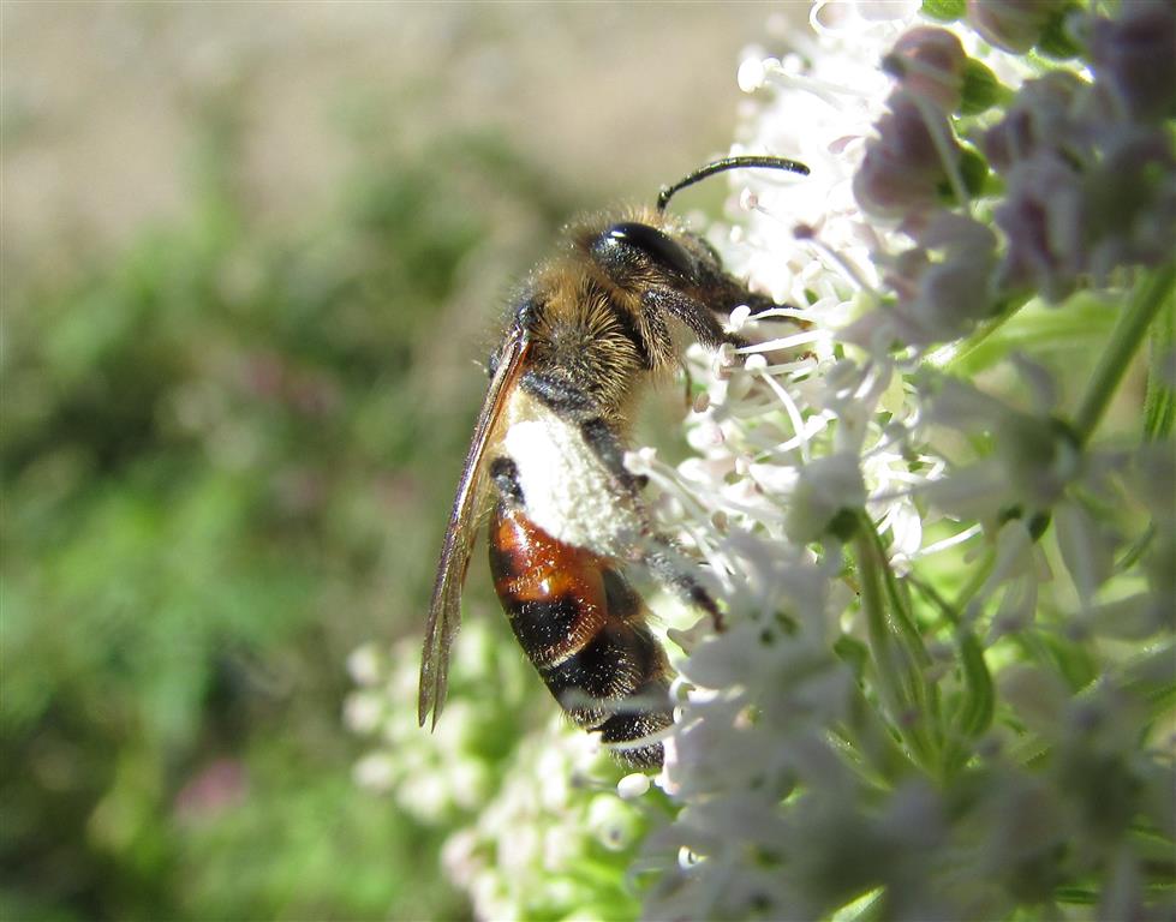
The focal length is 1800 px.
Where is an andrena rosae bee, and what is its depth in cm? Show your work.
Pixel: (581, 465)
Endpoints: (557, 700), (668, 186)
Apparent span = sqrt((668 - 557)**2 + (700 - 186)**2) = 526 px
True span ~ 1.0 cm
Depth = focal length * true span / apparent span = 1800 * 1.0 / 526 = 3.4 cm
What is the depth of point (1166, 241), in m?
0.026
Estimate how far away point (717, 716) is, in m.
0.028
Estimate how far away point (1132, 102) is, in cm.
2.6
